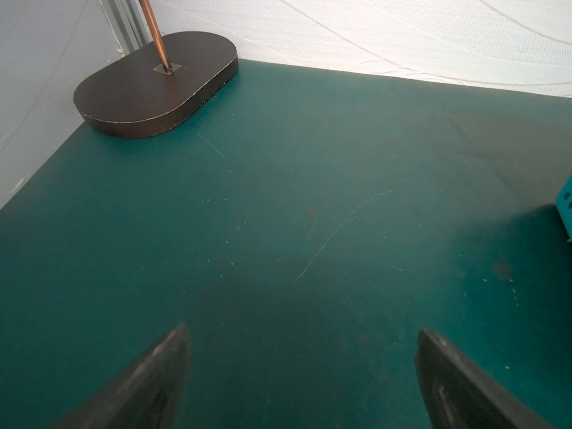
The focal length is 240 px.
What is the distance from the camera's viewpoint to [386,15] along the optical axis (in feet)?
1.014

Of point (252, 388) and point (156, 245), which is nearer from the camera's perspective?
point (252, 388)

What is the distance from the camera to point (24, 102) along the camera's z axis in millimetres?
273

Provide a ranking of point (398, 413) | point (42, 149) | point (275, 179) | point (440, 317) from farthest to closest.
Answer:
point (42, 149) > point (275, 179) > point (440, 317) > point (398, 413)

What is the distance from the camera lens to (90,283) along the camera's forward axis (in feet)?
0.579

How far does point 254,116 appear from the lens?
0.292 metres

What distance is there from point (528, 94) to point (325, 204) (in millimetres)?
387

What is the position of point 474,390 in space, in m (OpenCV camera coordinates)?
(0.052, 0.045, 0.062)

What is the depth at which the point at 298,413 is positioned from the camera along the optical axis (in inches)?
5.21

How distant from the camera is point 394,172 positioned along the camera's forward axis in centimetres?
23.8

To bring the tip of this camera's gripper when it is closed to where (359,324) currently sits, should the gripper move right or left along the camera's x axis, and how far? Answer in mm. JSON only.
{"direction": "right", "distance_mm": 41}

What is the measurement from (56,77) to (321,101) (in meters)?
0.317

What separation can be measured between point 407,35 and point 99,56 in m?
0.431

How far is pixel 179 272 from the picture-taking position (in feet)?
0.591

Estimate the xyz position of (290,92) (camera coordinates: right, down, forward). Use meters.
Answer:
(0.007, -0.156, 0.325)

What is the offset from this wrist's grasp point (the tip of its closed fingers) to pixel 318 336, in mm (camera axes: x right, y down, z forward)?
(13, 24, 58)

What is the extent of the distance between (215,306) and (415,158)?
0.778ft

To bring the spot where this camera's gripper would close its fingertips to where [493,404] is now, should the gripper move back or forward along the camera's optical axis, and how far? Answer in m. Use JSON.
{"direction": "back", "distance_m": 0.040}

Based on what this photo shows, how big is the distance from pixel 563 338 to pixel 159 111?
0.388 m

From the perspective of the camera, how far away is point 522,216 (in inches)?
8.13

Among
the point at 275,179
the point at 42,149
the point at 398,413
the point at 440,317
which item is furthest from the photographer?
the point at 42,149

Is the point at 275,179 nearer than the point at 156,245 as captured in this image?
No

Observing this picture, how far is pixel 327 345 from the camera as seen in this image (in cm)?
15.1

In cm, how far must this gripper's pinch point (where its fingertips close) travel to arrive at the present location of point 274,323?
6.8

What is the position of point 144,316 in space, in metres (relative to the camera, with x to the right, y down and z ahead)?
(-0.090, 0.061, 0.163)

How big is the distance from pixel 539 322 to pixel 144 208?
312mm

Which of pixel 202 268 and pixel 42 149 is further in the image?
pixel 42 149
